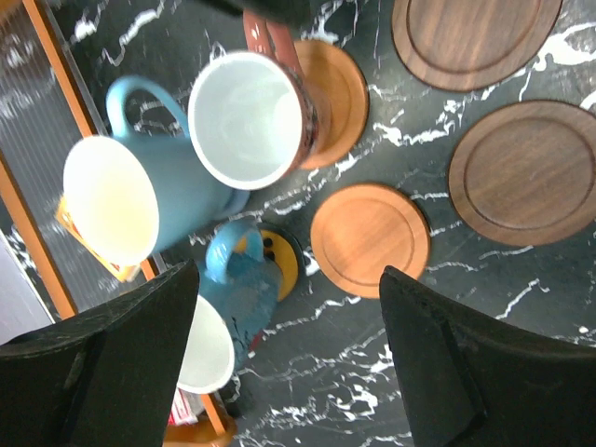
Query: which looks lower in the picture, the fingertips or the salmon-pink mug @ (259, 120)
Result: The fingertips are lower in the picture.
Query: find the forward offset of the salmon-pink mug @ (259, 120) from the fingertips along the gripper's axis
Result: Looks like 11.8 centimetres.
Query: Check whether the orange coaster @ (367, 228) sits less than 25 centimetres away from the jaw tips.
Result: yes
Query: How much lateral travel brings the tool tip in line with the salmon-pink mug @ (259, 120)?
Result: Maybe 1.9 centimetres left.
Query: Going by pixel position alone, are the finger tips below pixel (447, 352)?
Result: No.
